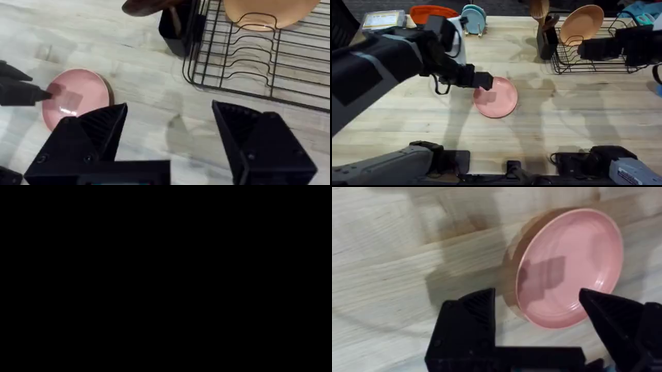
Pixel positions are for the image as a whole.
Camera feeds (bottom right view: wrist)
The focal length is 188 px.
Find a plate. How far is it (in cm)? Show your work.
Position in the image: (570, 264)
Edges: (523, 313), (614, 222)
Size in the image = √((614 − 523)² + (313 − 222)²) = 129 px
Actual size ≈ 17.4 cm
Depth = focal length × actual size ÷ size in the image = 188 × 17.4 ÷ 129 = 25.4 cm
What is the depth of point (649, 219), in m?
0.31
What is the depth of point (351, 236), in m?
0.18
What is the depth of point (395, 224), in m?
0.19
